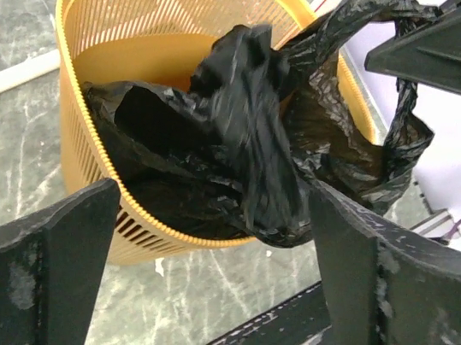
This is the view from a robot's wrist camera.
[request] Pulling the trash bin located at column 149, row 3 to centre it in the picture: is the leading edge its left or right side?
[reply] Right
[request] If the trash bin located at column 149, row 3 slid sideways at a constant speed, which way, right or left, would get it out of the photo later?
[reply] Right
